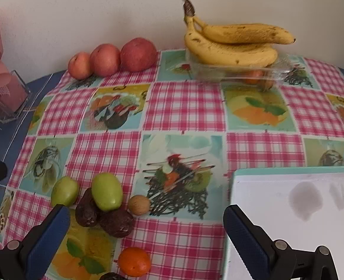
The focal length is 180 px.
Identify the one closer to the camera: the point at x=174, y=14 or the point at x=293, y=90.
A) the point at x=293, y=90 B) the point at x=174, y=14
A) the point at x=293, y=90
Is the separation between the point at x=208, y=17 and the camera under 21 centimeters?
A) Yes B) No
B) No
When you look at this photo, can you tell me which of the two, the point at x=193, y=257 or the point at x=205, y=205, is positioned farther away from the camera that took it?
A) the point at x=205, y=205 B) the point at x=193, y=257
A) the point at x=205, y=205
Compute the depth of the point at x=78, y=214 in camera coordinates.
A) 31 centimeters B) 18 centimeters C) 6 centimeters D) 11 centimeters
B) 18 centimeters
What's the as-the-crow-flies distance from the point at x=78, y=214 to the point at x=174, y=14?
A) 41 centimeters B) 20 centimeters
A) 41 centimeters
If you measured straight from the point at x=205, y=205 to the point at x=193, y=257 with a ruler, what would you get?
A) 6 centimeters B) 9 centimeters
A) 6 centimeters
